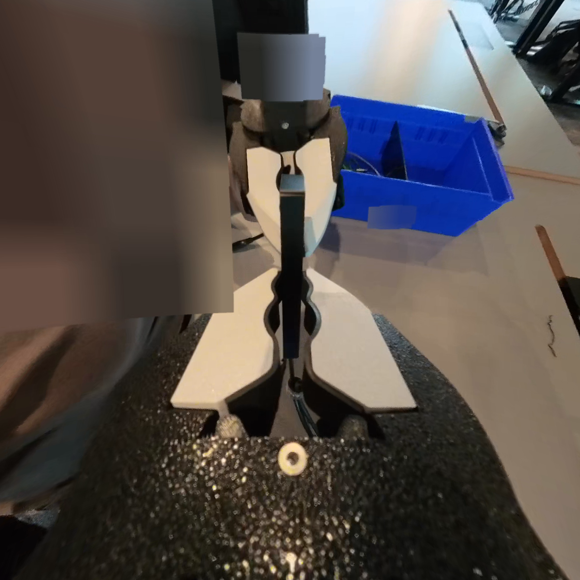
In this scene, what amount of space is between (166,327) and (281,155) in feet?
0.80

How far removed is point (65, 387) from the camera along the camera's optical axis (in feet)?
0.61

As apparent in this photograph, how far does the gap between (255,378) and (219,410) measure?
1.2cm

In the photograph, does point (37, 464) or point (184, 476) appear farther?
point (37, 464)

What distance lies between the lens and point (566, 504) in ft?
0.90

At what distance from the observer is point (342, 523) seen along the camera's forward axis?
0.04 m

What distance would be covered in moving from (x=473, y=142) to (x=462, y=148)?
0.03m

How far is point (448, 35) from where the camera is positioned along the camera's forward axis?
90.0cm

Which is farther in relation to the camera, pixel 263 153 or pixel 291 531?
pixel 263 153

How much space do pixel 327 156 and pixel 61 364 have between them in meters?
0.25

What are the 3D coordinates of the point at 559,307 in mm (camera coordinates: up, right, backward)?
(-29, 437, -394)

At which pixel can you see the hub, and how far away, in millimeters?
(291, 266), 116 millimeters

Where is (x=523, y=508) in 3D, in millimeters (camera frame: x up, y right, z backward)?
(-241, 259, -269)

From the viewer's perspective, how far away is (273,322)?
3.98 inches

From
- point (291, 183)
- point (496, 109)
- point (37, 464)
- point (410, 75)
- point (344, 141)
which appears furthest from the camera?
point (410, 75)

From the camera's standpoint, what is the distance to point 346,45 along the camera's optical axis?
30.89 inches

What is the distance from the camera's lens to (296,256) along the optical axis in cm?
11.3

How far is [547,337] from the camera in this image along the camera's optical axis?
368mm
